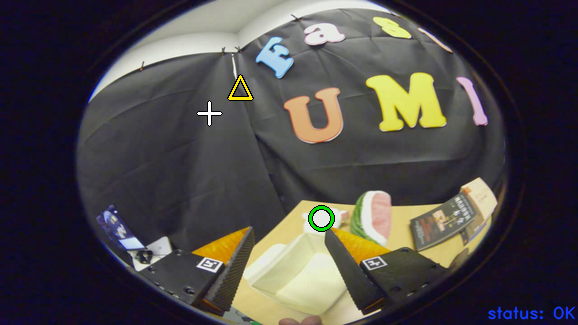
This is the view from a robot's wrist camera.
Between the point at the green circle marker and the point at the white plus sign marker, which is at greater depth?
The point at the white plus sign marker is farther.

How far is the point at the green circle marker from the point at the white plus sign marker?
I get 91.5 cm.

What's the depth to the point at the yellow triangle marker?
Looks like 85.5 cm.

